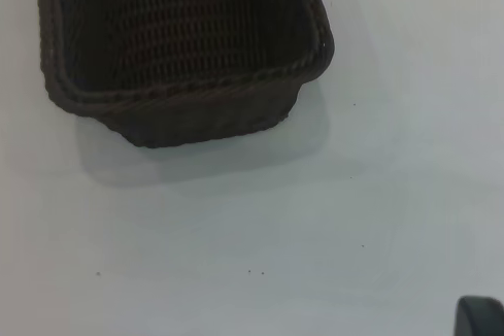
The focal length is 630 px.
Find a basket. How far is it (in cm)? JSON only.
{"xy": [180, 39], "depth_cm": 55.2}
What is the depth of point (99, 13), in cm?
53.5
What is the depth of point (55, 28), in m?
0.43
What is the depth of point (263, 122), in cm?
49.9
